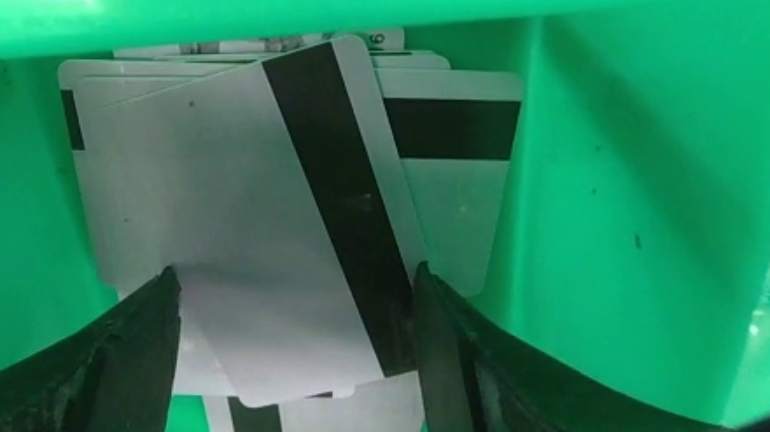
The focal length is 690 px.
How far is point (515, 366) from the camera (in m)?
0.092
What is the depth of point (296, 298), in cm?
15.2
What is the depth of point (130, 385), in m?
0.111
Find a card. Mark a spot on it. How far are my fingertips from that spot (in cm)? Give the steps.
Where the fingertips would meet: at (293, 290), depth ≈ 14.9 cm
Card: at (252, 177), depth ≈ 13.6 cm
Forward = object depth − fingertip depth = 13.6 − 14.9 = -1.3 cm
Right of the fingertips ≈ -0.7 cm
Down from the fingertips ≈ -2.4 cm
Distance = √(forward² + right² + down²) = √((-1.3)² + (-0.7)² + (-2.4)²) = 2.8 cm
